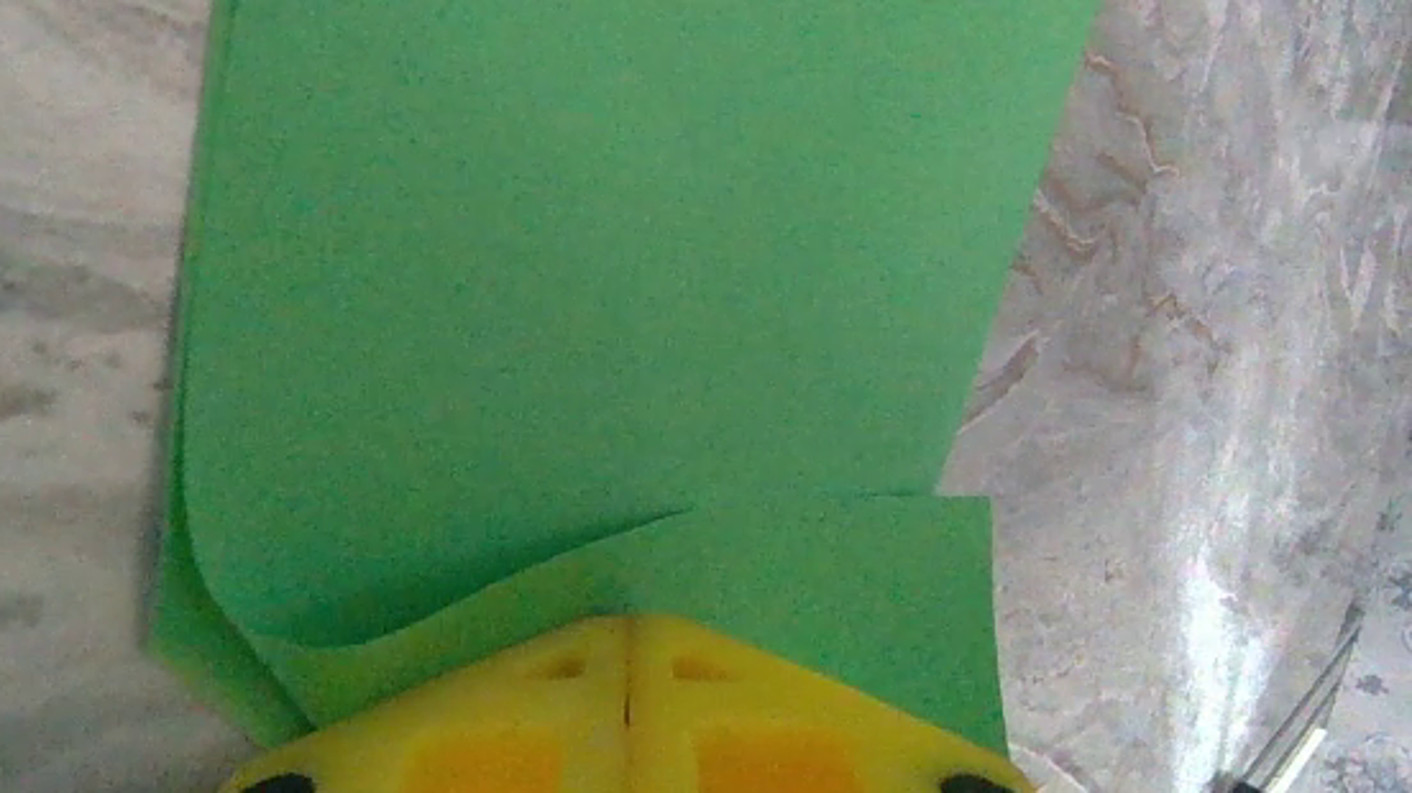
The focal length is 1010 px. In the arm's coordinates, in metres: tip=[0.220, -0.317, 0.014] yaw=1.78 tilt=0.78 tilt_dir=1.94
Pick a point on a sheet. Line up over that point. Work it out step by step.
Sheet: pixel (648, 144)
Where the gripper would land: (610, 668)
Error right in the picture ≈ 0.003 m
Error up in the picture ≈ 0.049 m
Picture right, in the arm's axes = (cos(yaw), sin(yaw)) = (cos(1.78), sin(1.78)) = (-0.208, 0.978)
Picture up, in the arm's axes = (-sin(yaw), cos(yaw)) = (-0.978, -0.208)
Move = error right * picture right + error up * picture up = 0.003 * (-0.208, 0.978) + 0.049 * (-0.978, -0.208) = (-0.049, -0.007) m
New position = tip + move = (0.220, -0.317) + (-0.049, -0.007) = (0.171, -0.324) m
Distance to move = sqrt((-0.049)^2 + (-0.007)^2) = 0.049 m
Lined up before the move (within 0.02 m)? 0.049 >= 0.02, so no
